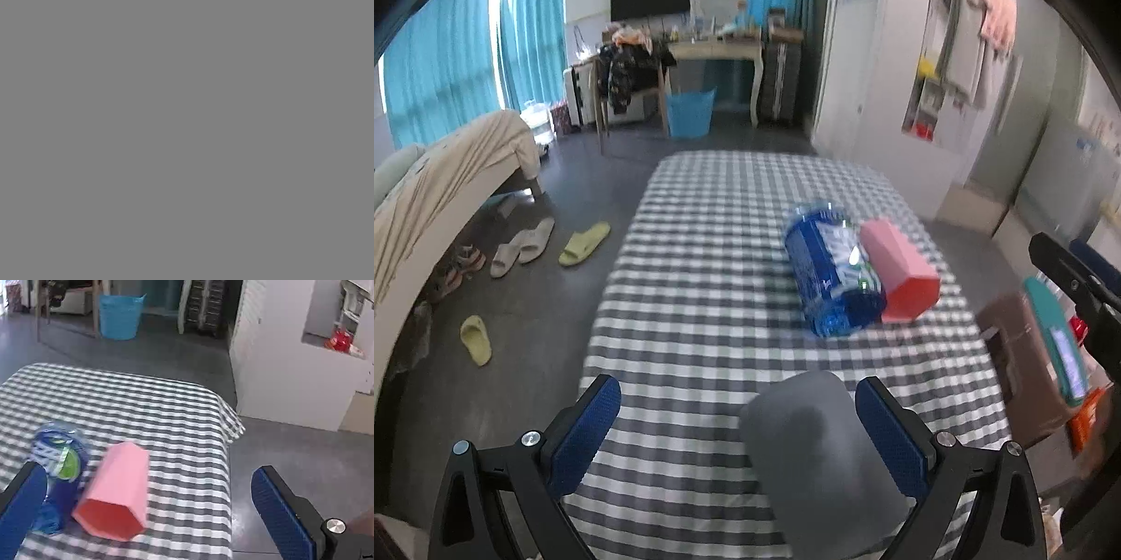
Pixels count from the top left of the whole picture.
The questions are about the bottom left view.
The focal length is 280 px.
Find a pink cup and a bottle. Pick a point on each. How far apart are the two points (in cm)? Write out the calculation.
Pink cup: at (117, 492), depth ≈ 23.2 cm
Bottle: at (58, 470), depth ≈ 24.3 cm
Offset across the image ≈ 5.9 cm
Depth offset = 24.3 - 23.2 = 1.1 cm
Straight-line distance = √(offset across the image² + depth offset²) = √(5.9² + 1.1²) = 6.0 cm
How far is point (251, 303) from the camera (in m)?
1.488
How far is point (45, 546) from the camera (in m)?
0.231
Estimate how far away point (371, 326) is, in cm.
100.5
